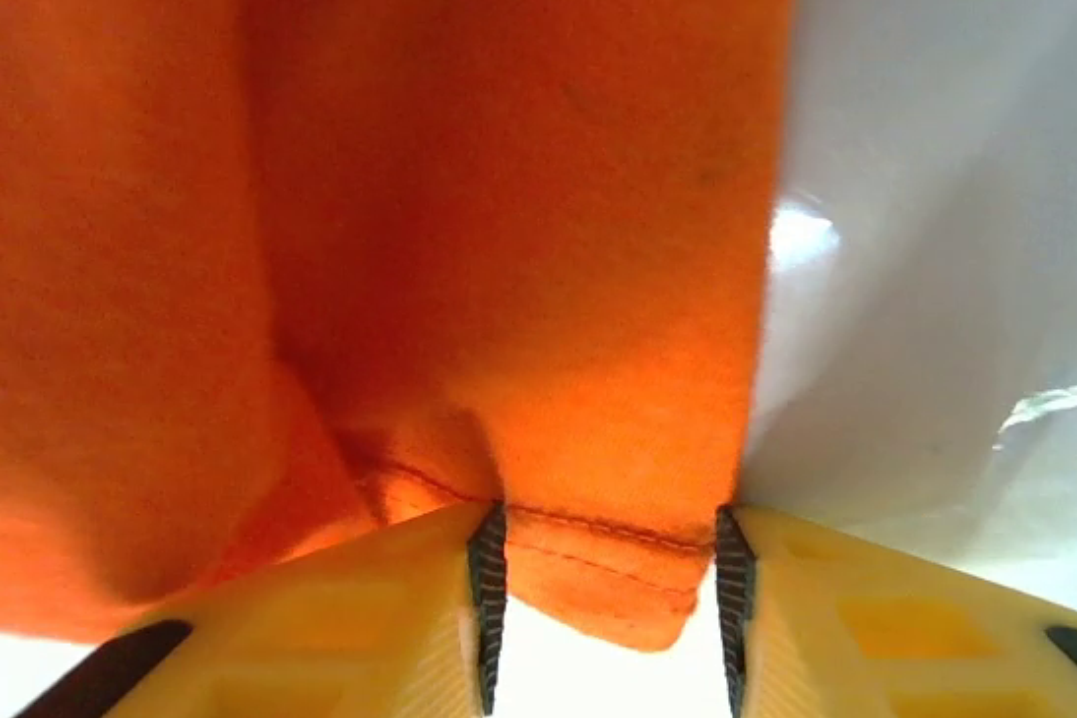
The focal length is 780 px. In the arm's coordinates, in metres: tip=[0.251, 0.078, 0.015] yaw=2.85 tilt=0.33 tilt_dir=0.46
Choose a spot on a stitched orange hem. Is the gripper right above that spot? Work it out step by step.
Stitched orange hem: pixel (607, 551)
Spot straight below the gripper: (620, 518)
Error right in the image ≈ -0.001 m
Error up in the image ≈ -0.007 m
Image right, in the arm's axes = (cos(yaw), sin(yaw)) = (cos(2.85), sin(2.85)) = (-0.958, 0.287)
Image up, in the arm's axes = (-sin(yaw), cos(yaw)) = (-0.287, -0.958)
Move = error right · image right + error up · image up = -0.001 · (-0.958, 0.287) + (-0.007) · (-0.287, -0.958) = (0.003, 0.006) m
Goal = tip + move = (0.251, 0.078) + (0.003, 0.006) = (0.254, 0.084) m
Distance to move = √(0.003² + 0.006²) = 0.007 m
Lined up (within 0.02 m)? 0.007 < 0.02, so yes
